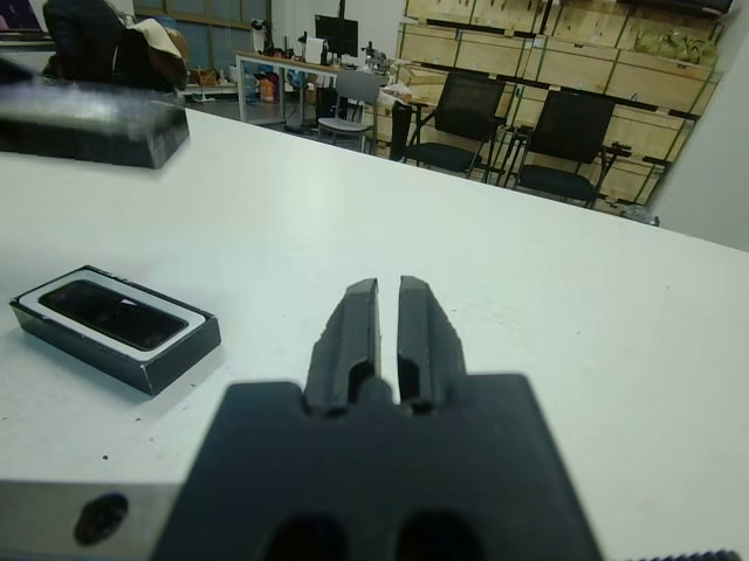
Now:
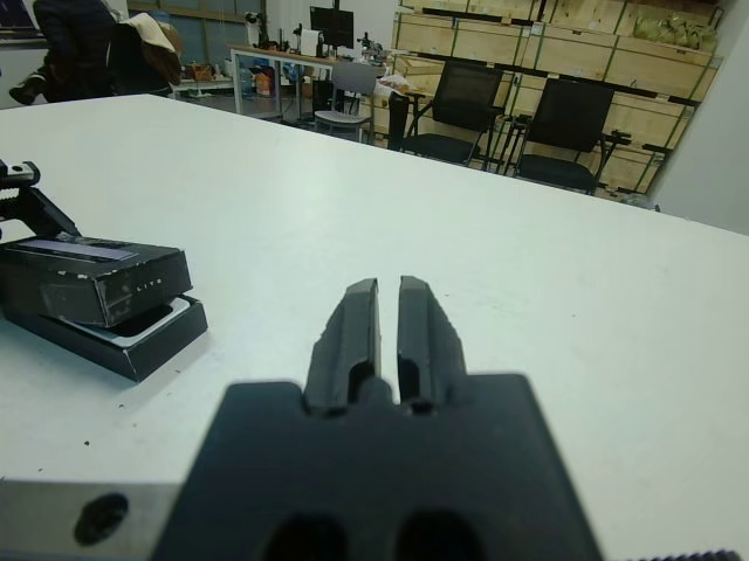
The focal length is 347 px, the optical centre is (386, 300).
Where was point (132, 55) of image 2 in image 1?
[139, 60]
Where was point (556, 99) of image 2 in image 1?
[557, 111]
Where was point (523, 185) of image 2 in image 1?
[524, 196]
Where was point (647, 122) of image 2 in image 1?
[647, 134]
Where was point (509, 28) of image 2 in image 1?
[512, 40]
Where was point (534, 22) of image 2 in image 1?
[536, 35]
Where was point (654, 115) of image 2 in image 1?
[654, 128]
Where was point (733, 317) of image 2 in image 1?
[733, 335]
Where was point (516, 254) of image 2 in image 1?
[520, 269]
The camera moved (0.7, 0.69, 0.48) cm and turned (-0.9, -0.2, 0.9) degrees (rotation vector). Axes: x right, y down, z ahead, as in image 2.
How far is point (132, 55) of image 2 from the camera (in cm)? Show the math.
In image 1: (139, 60)
Lens distortion: small
With the camera's turn undone = (139, 60) rotated by (0.9, 0.2, -0.9) degrees = (134, 56)
Disparity in x = 134 - 132 = 2 px, too small to triangulate
Depth ~ 179.3 cm
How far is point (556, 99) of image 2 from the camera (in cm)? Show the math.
In image 1: (557, 111)
Lens distortion: small
With the camera's turn undone = (557, 111) rotated by (0.9, 0.2, -0.9) degrees = (557, 101)
Disparity in y = 101 - 99 = 2 px, too small to triangulate
Depth ~ 215.3 cm
